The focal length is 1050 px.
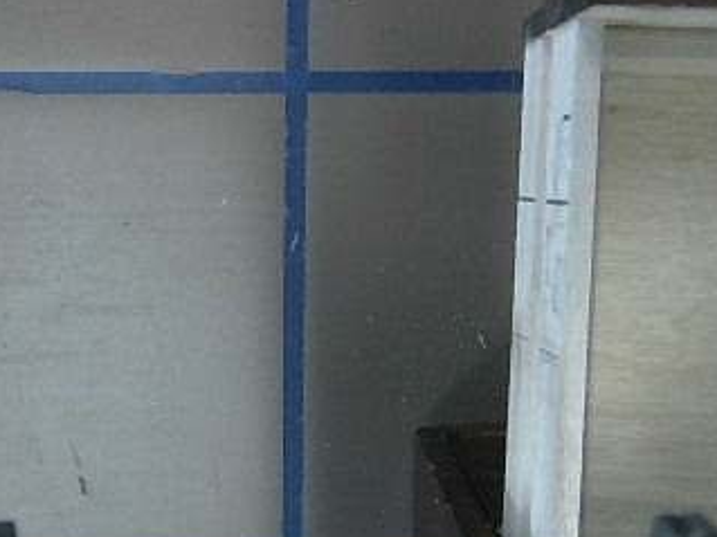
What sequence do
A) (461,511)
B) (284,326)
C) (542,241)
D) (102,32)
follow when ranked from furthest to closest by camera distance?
(284,326), (102,32), (461,511), (542,241)

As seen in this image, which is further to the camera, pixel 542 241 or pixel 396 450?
pixel 396 450

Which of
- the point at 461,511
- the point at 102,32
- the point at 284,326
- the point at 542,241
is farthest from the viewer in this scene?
the point at 284,326

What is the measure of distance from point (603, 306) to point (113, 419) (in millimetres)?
241

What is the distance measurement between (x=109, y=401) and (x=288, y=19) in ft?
0.649

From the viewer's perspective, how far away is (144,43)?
0.467 meters

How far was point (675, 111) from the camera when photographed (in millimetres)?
382

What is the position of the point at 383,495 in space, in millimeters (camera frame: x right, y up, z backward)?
(12, -111, -516)

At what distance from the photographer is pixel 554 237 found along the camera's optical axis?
345mm

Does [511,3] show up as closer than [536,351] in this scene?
No

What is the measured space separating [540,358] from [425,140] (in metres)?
0.160

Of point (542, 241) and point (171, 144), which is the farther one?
point (171, 144)

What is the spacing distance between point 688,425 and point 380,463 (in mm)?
168

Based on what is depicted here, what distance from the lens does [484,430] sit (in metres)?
0.504

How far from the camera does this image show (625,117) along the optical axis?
14.97 inches

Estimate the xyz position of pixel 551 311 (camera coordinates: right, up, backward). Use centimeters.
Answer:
(6.2, -1.4, -34.7)

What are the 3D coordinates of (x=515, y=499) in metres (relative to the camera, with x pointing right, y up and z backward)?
(0.056, -0.083, -0.382)

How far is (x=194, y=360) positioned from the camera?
49.6 centimetres

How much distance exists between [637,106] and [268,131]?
0.171m

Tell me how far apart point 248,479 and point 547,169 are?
237 mm

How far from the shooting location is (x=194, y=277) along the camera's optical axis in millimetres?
489

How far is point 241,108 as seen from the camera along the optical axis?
477 millimetres

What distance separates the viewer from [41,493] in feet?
1.642
